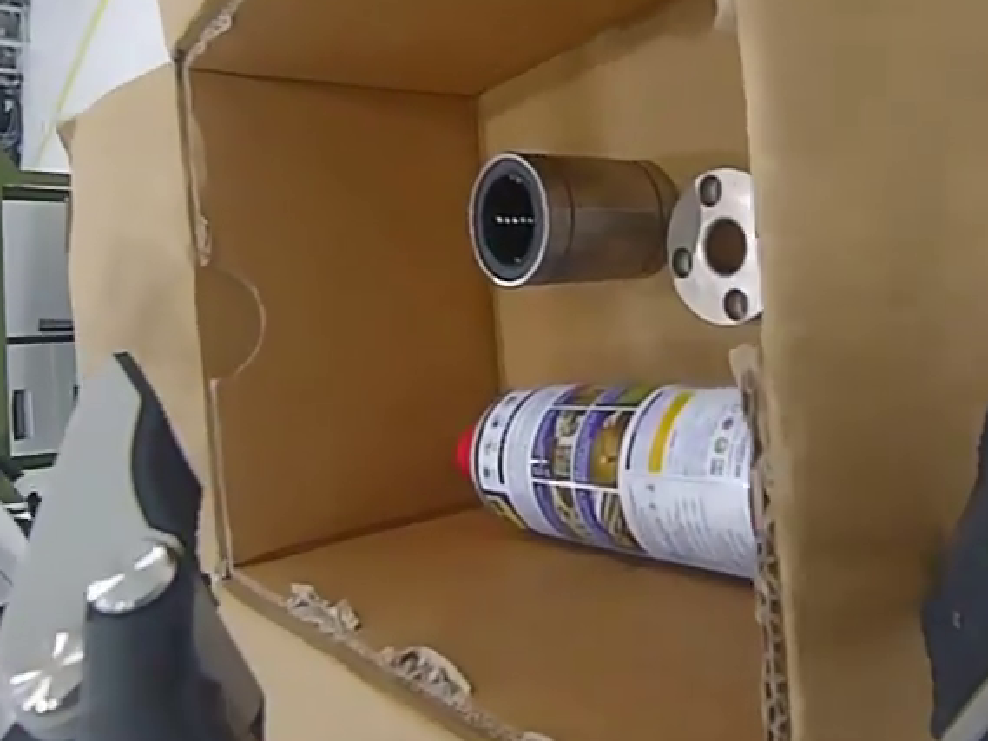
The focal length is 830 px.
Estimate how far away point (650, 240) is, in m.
0.335
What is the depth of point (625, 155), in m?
0.364
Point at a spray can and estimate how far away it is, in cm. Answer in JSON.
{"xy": [646, 472], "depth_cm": 27.6}
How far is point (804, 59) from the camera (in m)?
0.114
